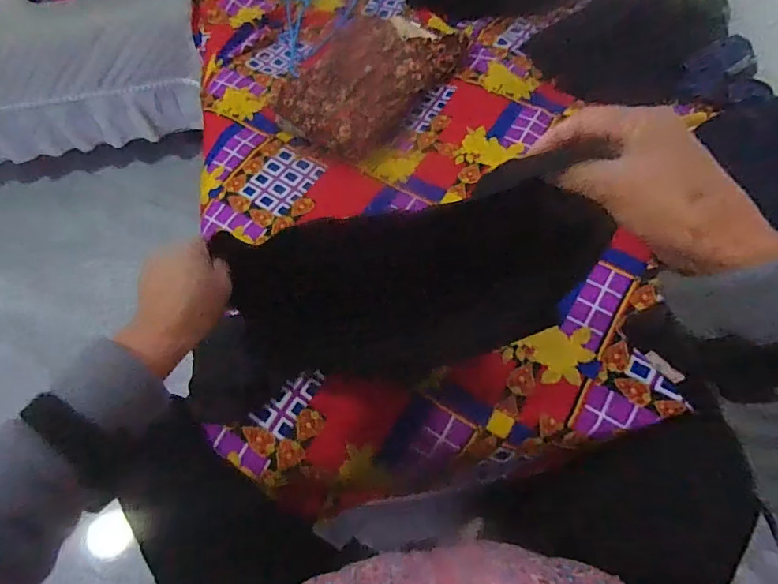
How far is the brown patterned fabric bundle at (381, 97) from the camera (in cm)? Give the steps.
Endpoints: (420, 25), (304, 146)
Physical span ≈ 27.6 cm
Apparent span = √((420 - 304)² + (146 - 25)²) = 168 px
Focal length ≈ 460 px
Distance = focal length × physical span / apparent span = 460 × 27.6 / 168 = 75.6 cm
